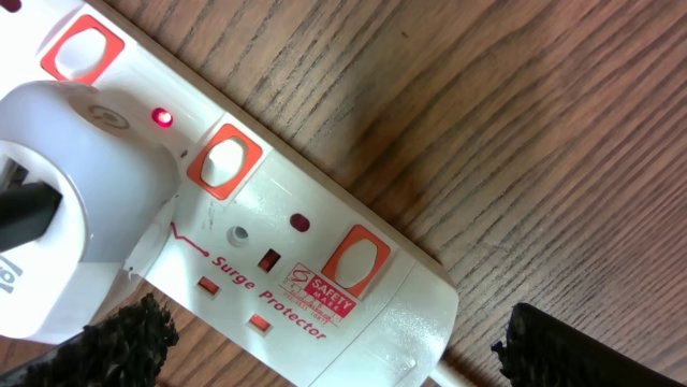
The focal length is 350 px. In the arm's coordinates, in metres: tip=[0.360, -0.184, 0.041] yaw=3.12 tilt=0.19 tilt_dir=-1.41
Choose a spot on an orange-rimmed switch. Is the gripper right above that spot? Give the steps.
Orange-rimmed switch: pixel (359, 258)
Where the gripper would land: (342, 278)
Offset right in the picture ≈ 0.005 m
Offset up in the picture ≈ 0.006 m
Picture right, in the arm's axes = (cos(yaw), sin(yaw)) = (cos(3.12), sin(3.12)) = (-1.000, 0.022)
Picture up, in the arm's axes = (-sin(yaw), cos(yaw)) = (-0.022, -1.000)
Move = offset right × picture right + offset up × picture up = 0.005 × (-1.000, 0.022) + 0.006 × (-0.022, -1.000) = (-0.005, -0.006) m
New position = tip + move = (0.360, -0.184) + (-0.005, -0.006) = (0.355, -0.190) m
Length of the move = √((-0.005)² + (-0.006)²) = 0.008 m
Lined up (within 0.02 m)? 0.008 < 0.02, so yes
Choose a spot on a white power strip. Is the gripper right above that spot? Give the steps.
White power strip: pixel (282, 262)
Where the gripper would land: (342, 278)
Offset right in the picture ≈ -0.020 m
Offset up in the picture ≈ 0.005 m
Picture right, in the arm's axes = (cos(yaw), sin(yaw)) = (cos(3.12), sin(3.12)) = (-1.000, 0.022)
Picture up, in the arm's axes = (-sin(yaw), cos(yaw)) = (-0.022, -1.000)
Move = offset right × picture right + offset up × picture up = -0.020 × (-1.000, 0.022) + 0.005 × (-0.022, -1.000) = (0.020, -0.005) m
New position = tip + move = (0.360, -0.184) + (0.020, -0.005) = (0.380, -0.189) m
Length of the move = √(0.020² + (-0.005)²) = 0.021 m
Lined up (within 0.02 m)? 0.021 ≥ 0.02, so no
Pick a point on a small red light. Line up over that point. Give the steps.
Small red light: pixel (163, 118)
Where the gripper would land: (342, 278)
Offset right in the picture ≈ -0.057 m
Offset up in the picture ≈ 0.052 m
Picture right, in the arm's axes = (cos(yaw), sin(yaw)) = (cos(3.12), sin(3.12)) = (-1.000, 0.022)
Picture up, in the arm's axes = (-sin(yaw), cos(yaw)) = (-0.022, -1.000)
Move = offset right × picture right + offset up × picture up = -0.057 × (-1.000, 0.022) + 0.052 × (-0.022, -1.000) = (0.056, -0.053) m
New position = tip + move = (0.360, -0.184) + (0.056, -0.053) = (0.416, -0.237) m
Length of the move = √(0.056² + (-0.053)²) = 0.077 m
Already lined up (within 0.02 m)? 0.077 ≥ 0.02, so no
